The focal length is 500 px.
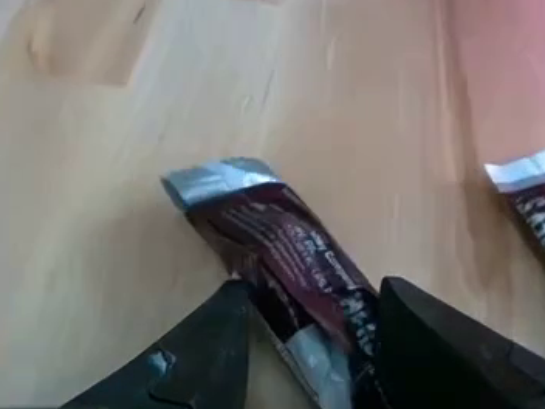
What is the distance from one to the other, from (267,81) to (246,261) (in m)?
0.067

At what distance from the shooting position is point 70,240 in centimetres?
12.2

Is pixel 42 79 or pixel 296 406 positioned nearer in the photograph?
pixel 296 406

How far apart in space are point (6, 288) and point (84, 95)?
0.060 meters

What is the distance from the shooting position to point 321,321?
102 millimetres

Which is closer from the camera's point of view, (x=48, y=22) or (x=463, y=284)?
(x=463, y=284)

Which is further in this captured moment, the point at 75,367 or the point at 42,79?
the point at 42,79

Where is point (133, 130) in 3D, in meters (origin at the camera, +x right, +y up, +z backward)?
(-0.038, 0.020, -0.141)

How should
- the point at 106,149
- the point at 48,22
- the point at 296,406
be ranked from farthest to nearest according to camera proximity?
the point at 48,22 > the point at 106,149 > the point at 296,406

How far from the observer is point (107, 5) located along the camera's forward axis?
0.551ft

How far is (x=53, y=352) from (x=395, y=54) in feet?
0.429

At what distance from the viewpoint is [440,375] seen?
0.076 meters

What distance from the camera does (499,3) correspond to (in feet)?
0.597

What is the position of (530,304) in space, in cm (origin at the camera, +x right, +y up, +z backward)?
(6.2, -2.4, -12.0)

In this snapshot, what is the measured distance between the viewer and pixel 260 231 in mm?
112

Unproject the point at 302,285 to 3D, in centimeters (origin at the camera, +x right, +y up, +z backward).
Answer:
(0.6, -1.7, -10.5)

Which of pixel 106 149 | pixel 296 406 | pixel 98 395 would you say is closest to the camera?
pixel 98 395

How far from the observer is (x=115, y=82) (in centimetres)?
15.0

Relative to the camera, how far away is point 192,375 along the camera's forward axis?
0.065 meters

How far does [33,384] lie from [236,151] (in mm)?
75

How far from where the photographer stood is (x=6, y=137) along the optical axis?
0.449ft

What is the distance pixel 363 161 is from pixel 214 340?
3.13 inches

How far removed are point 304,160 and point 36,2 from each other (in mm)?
105
